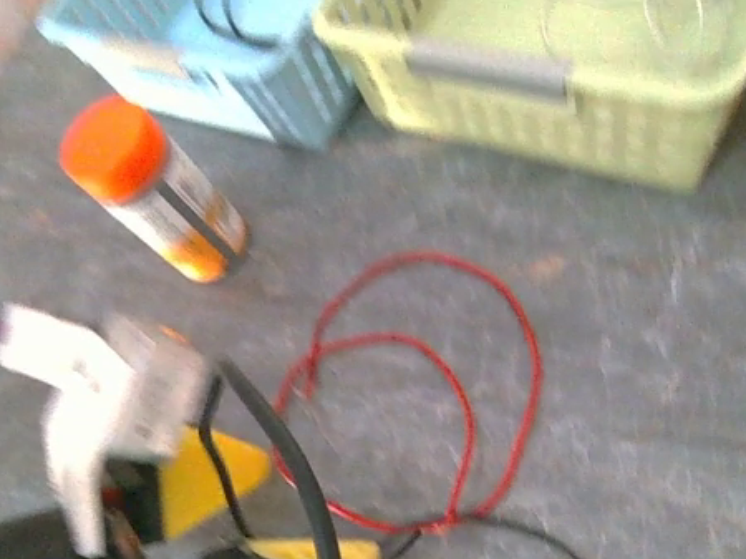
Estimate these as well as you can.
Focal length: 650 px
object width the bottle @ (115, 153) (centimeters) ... 5
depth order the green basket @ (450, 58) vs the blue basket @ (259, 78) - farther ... blue basket
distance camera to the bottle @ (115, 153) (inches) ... 13
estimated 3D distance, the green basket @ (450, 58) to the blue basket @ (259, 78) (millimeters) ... 105
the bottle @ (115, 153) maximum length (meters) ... 0.12
